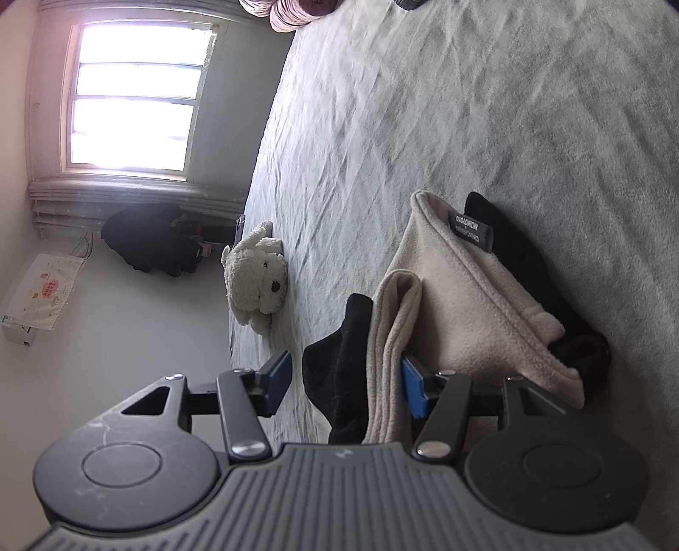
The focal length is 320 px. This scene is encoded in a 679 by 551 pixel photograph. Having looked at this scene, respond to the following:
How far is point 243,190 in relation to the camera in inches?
100.44

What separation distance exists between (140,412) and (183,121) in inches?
110.45

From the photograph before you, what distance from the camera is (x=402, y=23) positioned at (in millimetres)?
263

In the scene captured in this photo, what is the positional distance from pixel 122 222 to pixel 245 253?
95.42 inches

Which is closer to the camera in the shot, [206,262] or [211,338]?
[211,338]

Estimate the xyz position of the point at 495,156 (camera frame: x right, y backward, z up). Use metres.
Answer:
(0.091, -0.161, 0.074)

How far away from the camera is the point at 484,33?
0.527 feet

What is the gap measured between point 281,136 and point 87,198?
2.375 metres

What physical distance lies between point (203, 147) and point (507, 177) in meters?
2.645

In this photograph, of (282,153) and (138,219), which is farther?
(138,219)

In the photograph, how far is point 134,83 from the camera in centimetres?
178.2

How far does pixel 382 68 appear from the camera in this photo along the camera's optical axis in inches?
11.96

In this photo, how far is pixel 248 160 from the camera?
7.899 feet

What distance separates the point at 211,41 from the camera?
170.2 centimetres

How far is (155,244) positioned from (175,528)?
2.711 metres

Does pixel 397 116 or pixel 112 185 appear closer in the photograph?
pixel 397 116

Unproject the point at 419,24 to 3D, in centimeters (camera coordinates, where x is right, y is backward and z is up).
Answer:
(7.9, -23.5, 26.2)

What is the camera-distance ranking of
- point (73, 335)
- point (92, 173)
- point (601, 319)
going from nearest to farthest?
point (601, 319), point (73, 335), point (92, 173)

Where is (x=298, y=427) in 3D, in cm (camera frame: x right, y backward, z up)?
(-6.3, -43.0, -21.7)

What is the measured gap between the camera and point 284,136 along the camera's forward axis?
822mm

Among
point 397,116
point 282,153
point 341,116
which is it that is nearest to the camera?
point 397,116

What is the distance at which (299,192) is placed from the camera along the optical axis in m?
0.570

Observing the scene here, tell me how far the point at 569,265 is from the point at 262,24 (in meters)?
2.353
